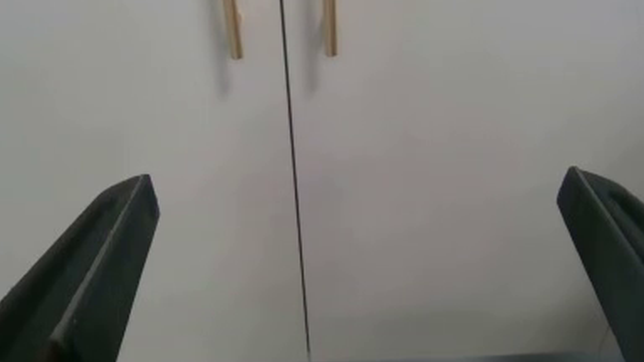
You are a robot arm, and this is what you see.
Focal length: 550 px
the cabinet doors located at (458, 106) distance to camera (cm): 52.2
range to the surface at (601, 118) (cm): 53.4
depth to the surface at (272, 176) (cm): 56.1
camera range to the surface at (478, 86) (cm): 51.1
